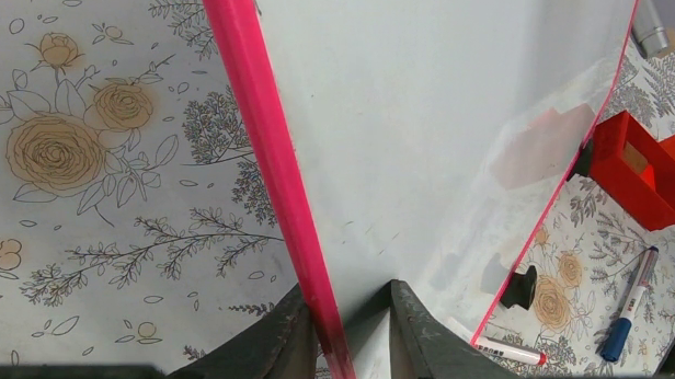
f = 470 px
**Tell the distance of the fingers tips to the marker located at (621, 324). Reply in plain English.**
Straight-line range from the fingertips to the marker located at (621, 324): 31.3 cm.

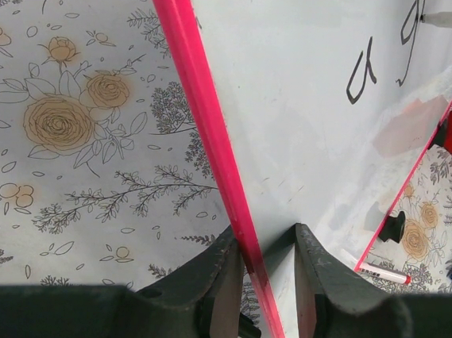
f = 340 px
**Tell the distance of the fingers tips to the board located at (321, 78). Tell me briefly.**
Straight-line range from the fingertips to the board: 6.7 cm.

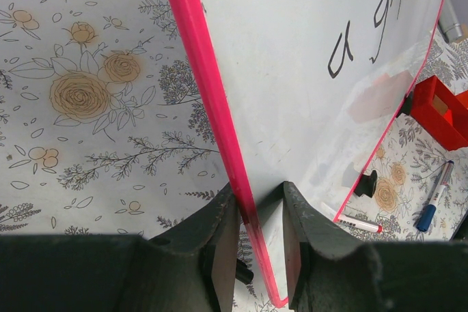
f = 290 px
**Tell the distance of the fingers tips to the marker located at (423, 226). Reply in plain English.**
Straight-line range from the fingertips to the marker located at (423, 226): 29.8 cm.

